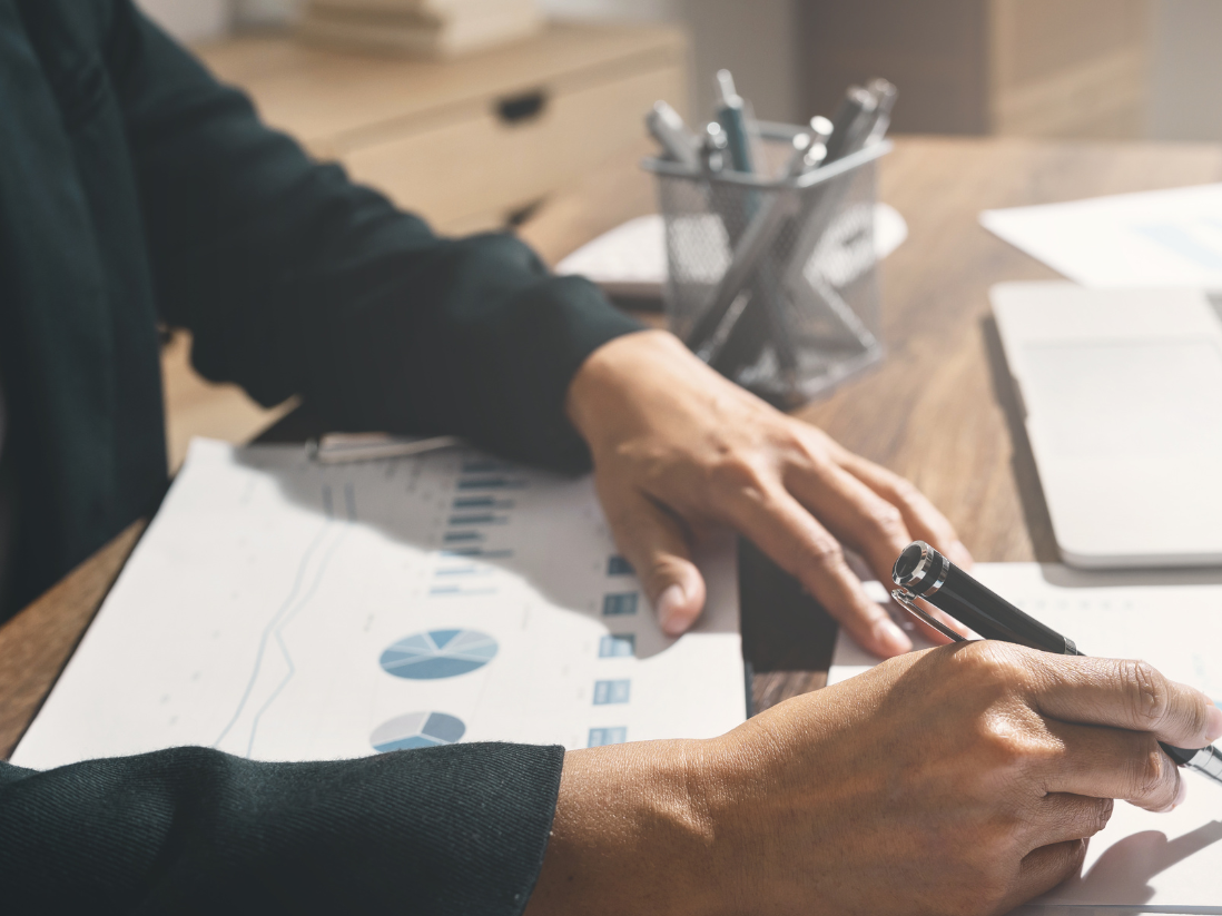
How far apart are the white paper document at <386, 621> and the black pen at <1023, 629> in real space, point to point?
0.214m
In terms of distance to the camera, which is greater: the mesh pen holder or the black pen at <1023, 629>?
the mesh pen holder
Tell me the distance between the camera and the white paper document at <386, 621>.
0.528m
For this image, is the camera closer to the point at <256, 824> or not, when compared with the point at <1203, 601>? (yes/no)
yes
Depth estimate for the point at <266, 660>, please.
0.509m
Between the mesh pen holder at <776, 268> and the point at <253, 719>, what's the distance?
0.296m
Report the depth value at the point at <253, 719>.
0.483m
